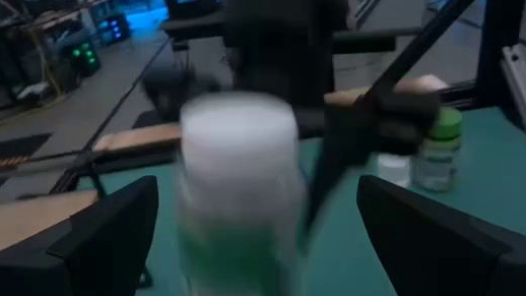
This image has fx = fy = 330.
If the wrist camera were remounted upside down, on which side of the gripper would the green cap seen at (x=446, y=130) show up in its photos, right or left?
Left.
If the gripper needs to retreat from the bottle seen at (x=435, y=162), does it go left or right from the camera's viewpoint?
Left.
